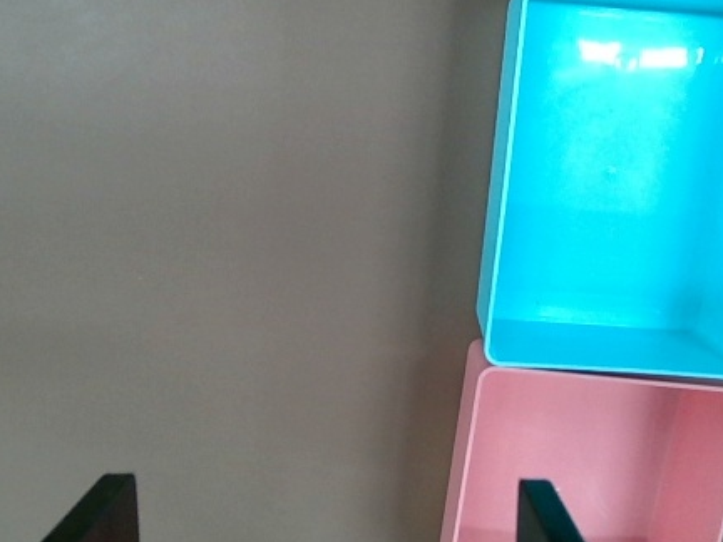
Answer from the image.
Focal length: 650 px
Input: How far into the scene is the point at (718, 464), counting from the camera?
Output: 58.0 centimetres
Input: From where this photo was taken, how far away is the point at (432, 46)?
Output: 57.2 centimetres
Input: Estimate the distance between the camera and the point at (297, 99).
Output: 58.3 centimetres
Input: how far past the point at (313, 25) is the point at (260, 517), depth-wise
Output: 11.3 centimetres
